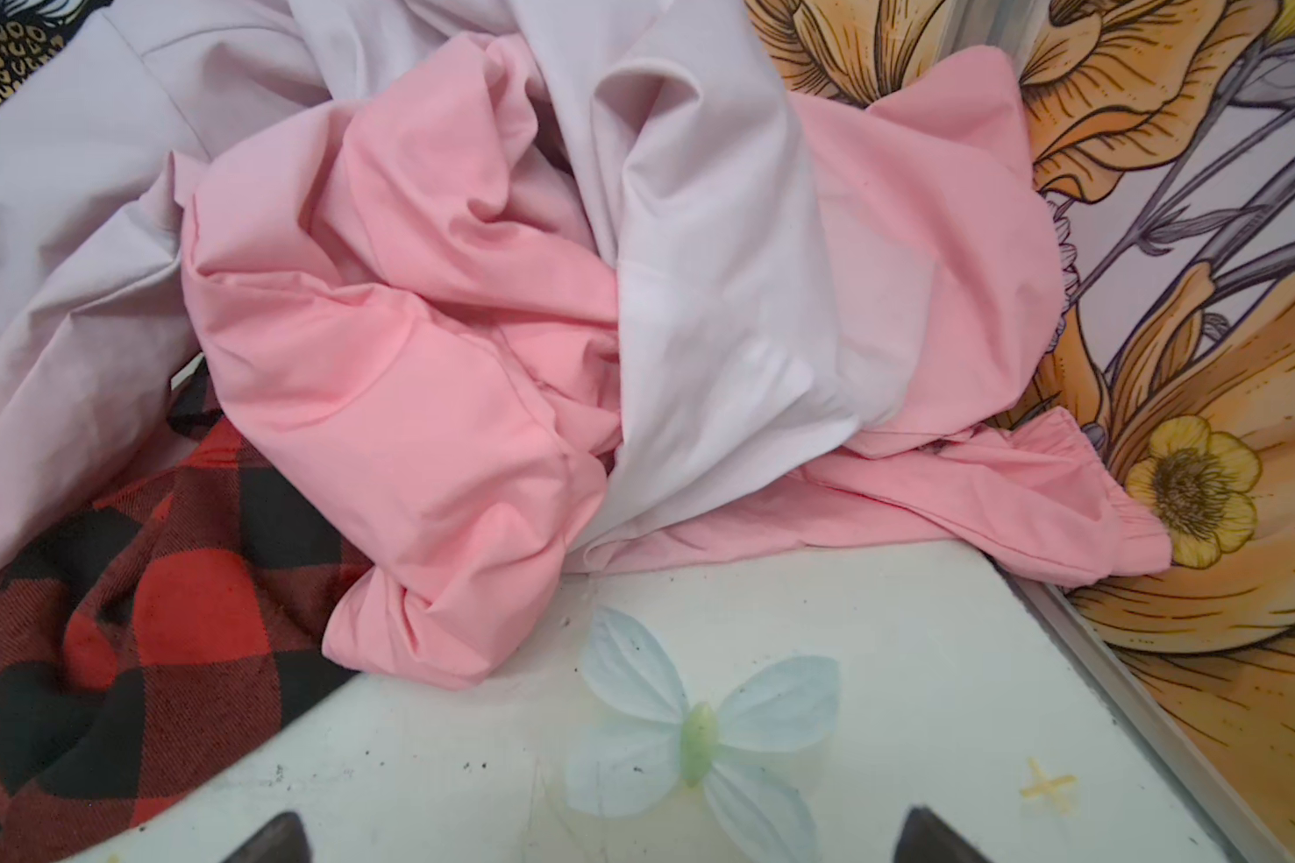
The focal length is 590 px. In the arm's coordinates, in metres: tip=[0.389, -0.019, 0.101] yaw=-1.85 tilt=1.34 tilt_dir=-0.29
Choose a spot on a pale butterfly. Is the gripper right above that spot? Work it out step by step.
Pale butterfly: at (695, 743)
Where the gripper would land: below the picture
Error right in the picture ~ 0.039 m
Error up in the picture ~ 0.070 m
Picture right, in the arm's axes = (cos(yaw), sin(yaw)) = (cos(-1.85), sin(-1.85)) = (-0.276, -0.961)
Picture up, in the arm's axes = (-sin(yaw), cos(yaw)) = (0.961, -0.276)
Move = error right * picture right + error up * picture up = 0.039 * (-0.276, -0.961) + 0.070 * (0.961, -0.276) = (0.057, -0.057) m
New position = tip + move = (0.389, -0.019) + (0.057, -0.057) = (0.446, -0.076) m
Distance to move = sqrt(0.057**2 + (-0.057)**2) = 0.081 m
Lined up (within 0.02 m)? 0.081 >= 0.02, so no
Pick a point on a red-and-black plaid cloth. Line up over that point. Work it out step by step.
Red-and-black plaid cloth: at (159, 633)
Where the gripper would land: below the picture
Error right in the picture ~ -0.139 m
Error up in the picture ~ 0.083 m
Picture right, in the arm's axes = (cos(yaw), sin(yaw)) = (cos(-1.85), sin(-1.85)) = (-0.276, -0.961)
Picture up, in the arm's axes = (-sin(yaw), cos(yaw)) = (0.961, -0.276)
Move = error right * picture right + error up * picture up = -0.139 * (-0.276, -0.961) + 0.083 * (0.961, -0.276) = (0.118, 0.111) m
New position = tip + move = (0.389, -0.019) + (0.118, 0.111) = (0.507, 0.092) m
Distance to move = sqrt(0.118**2 + 0.111**2) = 0.162 m
Lined up before moving (within 0.02 m)? 0.162 >= 0.02, so no
